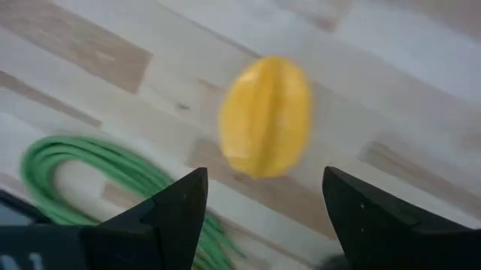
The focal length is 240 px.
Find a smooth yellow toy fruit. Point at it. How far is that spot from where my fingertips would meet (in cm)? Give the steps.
Where the fingertips would meet: pixel (267, 177), depth ≈ 10.9 cm
Smooth yellow toy fruit: pixel (264, 118), depth ≈ 18.1 cm
Ahead = object depth - fingertip depth = 18.1 - 10.9 = 7.2 cm
Right of the fingertips ≈ 0.5 cm
Down from the fingertips ≈ -3.2 cm
Straight-line distance = √(ahead² + right² + down²) = √(7.2² + 0.5² + (-3.2)²) = 7.9 cm
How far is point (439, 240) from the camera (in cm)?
5.0
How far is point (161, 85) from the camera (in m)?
0.243
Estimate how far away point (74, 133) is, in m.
0.268
